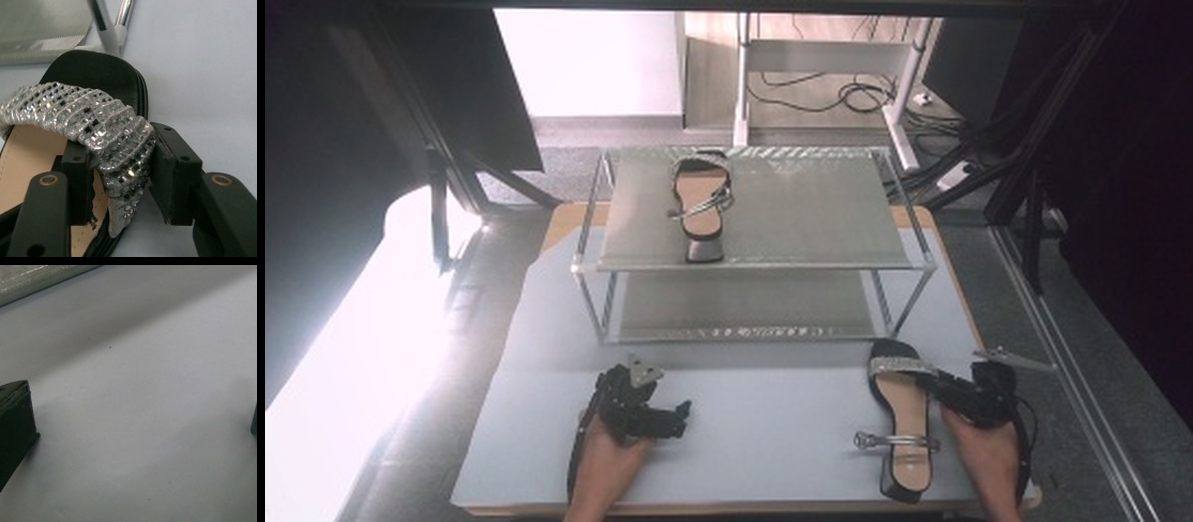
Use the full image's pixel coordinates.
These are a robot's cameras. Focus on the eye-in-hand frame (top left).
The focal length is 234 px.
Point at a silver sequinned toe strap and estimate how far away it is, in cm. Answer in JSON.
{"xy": [72, 113], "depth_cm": 8.4}
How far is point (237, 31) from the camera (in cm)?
15.0
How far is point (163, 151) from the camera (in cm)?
7.9
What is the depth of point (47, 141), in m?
0.118
